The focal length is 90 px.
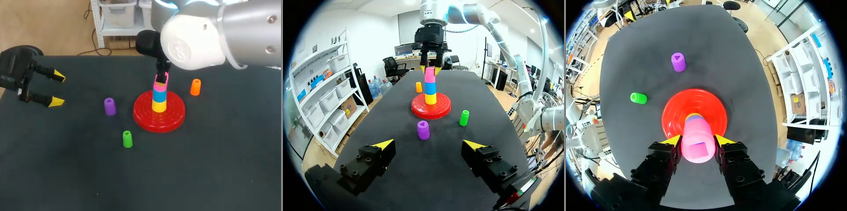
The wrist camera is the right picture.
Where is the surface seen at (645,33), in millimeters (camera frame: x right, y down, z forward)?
(-224, -278, 246)

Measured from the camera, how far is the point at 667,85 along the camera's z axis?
0.243 metres

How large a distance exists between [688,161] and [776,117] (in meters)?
1.498

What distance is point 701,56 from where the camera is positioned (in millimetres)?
256

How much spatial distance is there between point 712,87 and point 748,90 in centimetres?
11.5

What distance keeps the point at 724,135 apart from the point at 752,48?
1.089ft

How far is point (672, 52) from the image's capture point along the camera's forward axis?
25.0cm

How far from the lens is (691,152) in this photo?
95 millimetres

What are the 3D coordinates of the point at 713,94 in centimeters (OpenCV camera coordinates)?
(3.4, -2.3, 25.1)

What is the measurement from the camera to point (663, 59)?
247 millimetres

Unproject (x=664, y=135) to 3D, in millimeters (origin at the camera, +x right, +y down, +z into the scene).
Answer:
(-102, 91, 233)

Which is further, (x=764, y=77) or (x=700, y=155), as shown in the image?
(x=764, y=77)

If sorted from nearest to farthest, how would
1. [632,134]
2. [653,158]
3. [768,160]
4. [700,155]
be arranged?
[653,158], [700,155], [632,134], [768,160]

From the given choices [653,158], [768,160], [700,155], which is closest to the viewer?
[653,158]

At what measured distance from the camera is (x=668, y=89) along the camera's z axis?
0.243 metres

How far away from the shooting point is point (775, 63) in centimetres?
98.1

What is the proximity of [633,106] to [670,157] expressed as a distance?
0.246m

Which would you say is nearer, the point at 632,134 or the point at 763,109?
the point at 632,134

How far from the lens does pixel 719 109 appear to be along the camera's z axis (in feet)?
0.744

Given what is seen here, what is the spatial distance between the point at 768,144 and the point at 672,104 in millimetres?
360

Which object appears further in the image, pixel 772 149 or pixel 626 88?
pixel 772 149

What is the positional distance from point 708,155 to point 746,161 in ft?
0.156

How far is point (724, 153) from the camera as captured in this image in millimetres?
71
